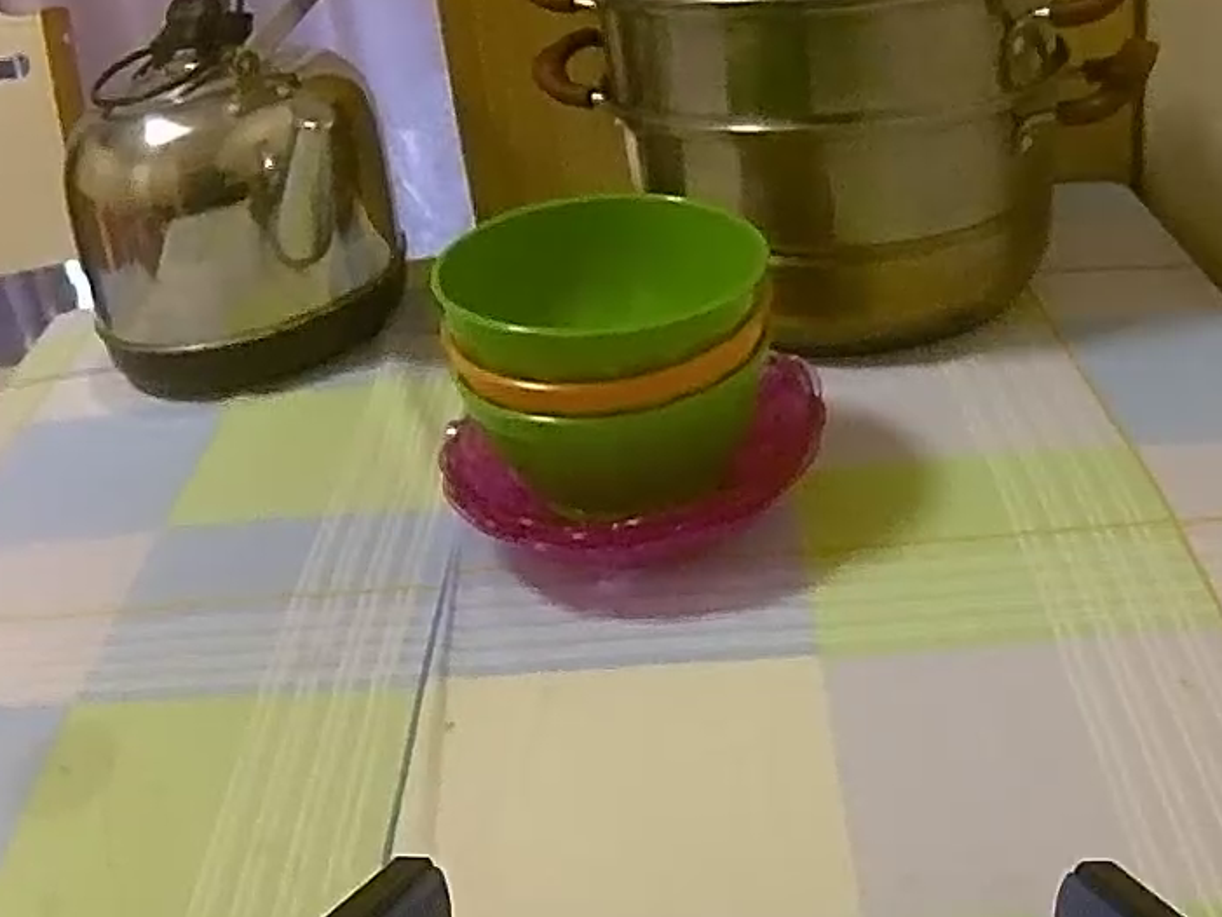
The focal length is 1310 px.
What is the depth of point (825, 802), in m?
0.478
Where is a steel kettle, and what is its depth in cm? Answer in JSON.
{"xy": [229, 180], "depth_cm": 73.9}
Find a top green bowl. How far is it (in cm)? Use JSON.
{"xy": [626, 281], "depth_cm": 62.9}
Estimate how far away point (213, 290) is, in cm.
77.1
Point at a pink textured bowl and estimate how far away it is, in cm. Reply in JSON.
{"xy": [490, 494], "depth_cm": 59.2}
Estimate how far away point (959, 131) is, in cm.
69.0
